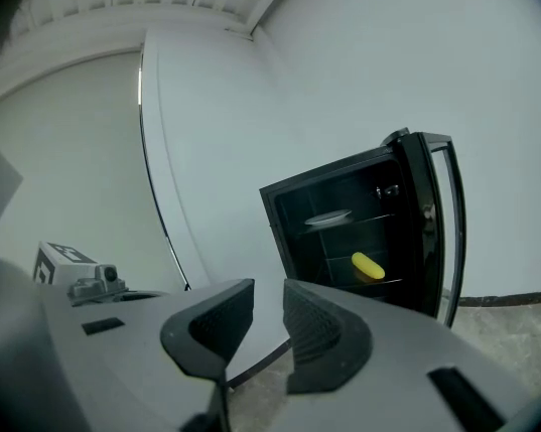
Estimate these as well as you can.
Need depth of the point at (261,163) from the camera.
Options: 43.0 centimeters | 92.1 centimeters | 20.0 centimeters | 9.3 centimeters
92.1 centimeters
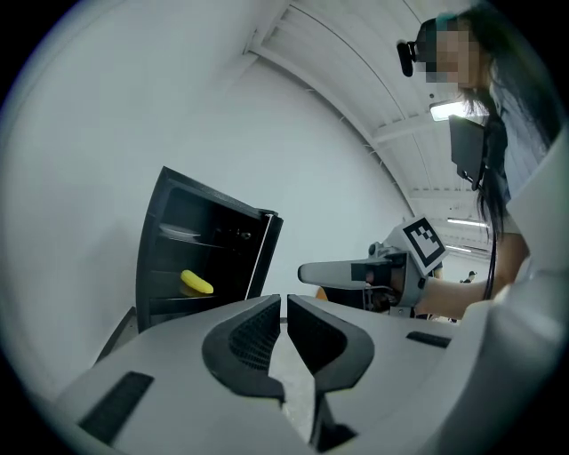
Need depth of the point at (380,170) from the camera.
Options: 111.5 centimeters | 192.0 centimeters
192.0 centimeters
